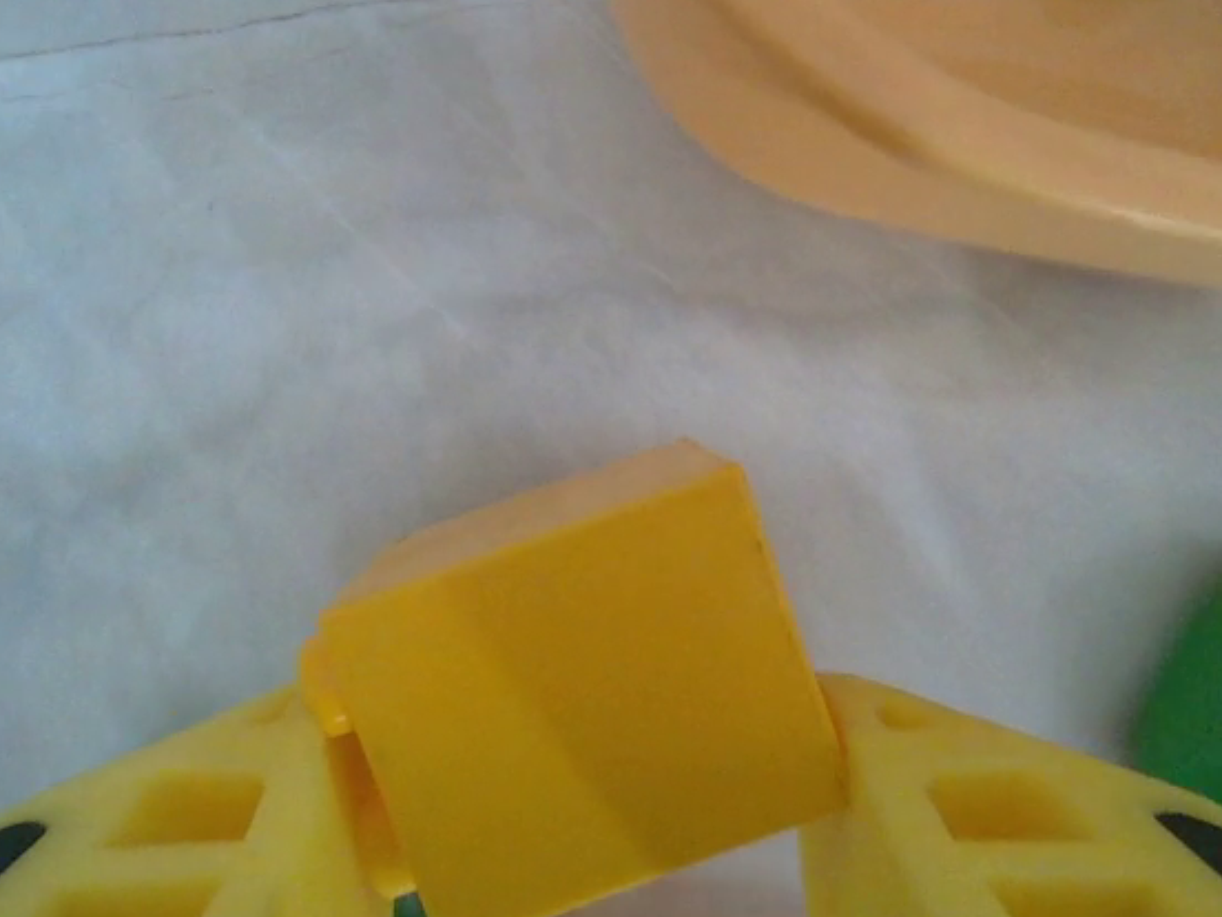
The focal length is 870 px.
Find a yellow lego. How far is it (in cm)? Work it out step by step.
Position in the image: (570, 674)
Edge pixels: (373, 765), (788, 612)
Apparent span = sqrt((788 - 373)^2 + (765 - 612)^2) = 442 px
Real span: about 3.7 cm
Depth = focal length * real span / apparent span = 870 * 3.7 / 442 = 7.3 cm
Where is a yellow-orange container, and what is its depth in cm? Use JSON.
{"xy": [972, 54], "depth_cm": 12.6}
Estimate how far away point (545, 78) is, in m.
0.123
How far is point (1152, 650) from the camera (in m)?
0.132
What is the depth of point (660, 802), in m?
0.073
